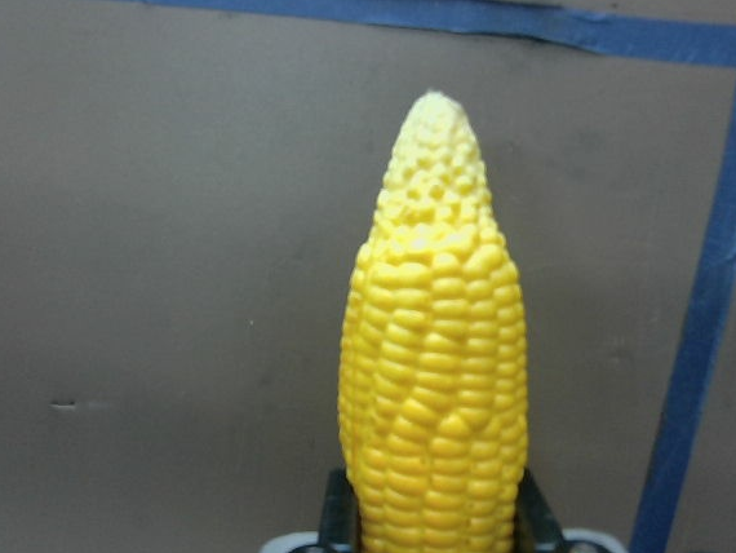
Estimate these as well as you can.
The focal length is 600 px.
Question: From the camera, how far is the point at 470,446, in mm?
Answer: 125 millimetres

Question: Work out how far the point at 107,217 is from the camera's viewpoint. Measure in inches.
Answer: 7.7 inches

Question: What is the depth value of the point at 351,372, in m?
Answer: 0.135 metres

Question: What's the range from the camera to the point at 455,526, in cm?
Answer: 12.7 centimetres

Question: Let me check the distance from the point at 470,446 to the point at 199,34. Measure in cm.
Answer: 14.1 centimetres

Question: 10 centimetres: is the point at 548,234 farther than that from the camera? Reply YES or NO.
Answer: YES

